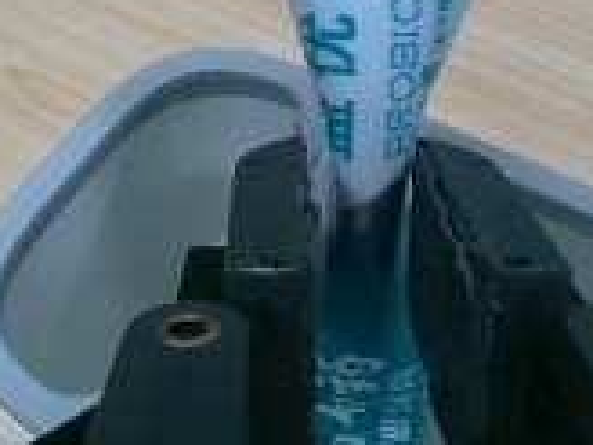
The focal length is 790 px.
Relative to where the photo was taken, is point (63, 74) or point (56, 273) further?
point (63, 74)

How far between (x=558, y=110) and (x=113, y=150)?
0.193 meters

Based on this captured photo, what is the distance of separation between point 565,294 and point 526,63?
242mm

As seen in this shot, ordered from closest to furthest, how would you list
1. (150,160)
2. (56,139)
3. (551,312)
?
1. (551,312)
2. (150,160)
3. (56,139)

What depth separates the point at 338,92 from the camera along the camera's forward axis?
0.081 metres

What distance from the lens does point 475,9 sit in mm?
313

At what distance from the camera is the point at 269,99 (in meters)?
0.149

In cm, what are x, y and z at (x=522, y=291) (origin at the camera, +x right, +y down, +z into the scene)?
(2.1, 0.6, 7.2)

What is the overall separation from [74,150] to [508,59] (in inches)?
8.13

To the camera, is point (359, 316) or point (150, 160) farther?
point (150, 160)

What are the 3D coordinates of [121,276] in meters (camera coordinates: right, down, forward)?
(-0.037, 0.011, 0.168)

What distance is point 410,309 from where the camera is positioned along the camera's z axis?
0.096 metres

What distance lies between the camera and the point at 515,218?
80 mm

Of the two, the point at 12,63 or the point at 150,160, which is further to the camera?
the point at 12,63

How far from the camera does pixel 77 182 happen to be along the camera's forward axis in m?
0.140

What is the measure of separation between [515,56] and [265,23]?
0.098 m

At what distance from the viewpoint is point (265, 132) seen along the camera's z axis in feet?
0.510

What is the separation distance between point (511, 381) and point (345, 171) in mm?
28

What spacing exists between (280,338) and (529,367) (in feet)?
0.077

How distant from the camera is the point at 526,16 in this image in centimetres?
31.0

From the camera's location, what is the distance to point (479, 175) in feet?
0.290

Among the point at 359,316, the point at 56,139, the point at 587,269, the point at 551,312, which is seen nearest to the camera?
the point at 551,312

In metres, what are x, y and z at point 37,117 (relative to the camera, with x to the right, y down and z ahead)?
(-0.094, -0.038, 0.282)
